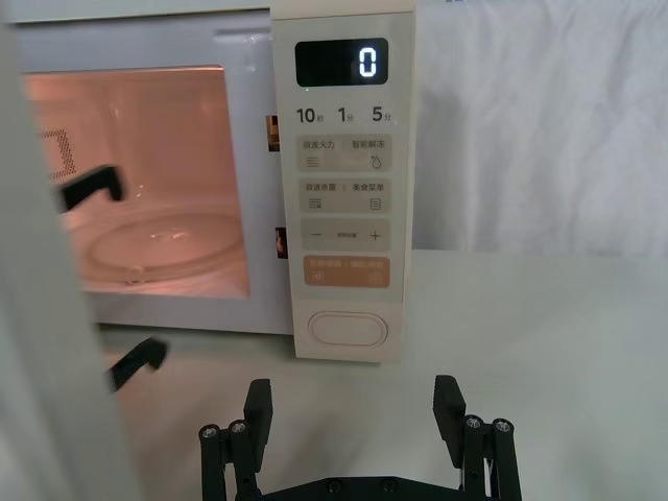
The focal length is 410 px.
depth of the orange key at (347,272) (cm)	28.1
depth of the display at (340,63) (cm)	23.1
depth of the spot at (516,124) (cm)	54.5
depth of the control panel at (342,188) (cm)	25.8
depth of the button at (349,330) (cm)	29.8
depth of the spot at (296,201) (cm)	26.6
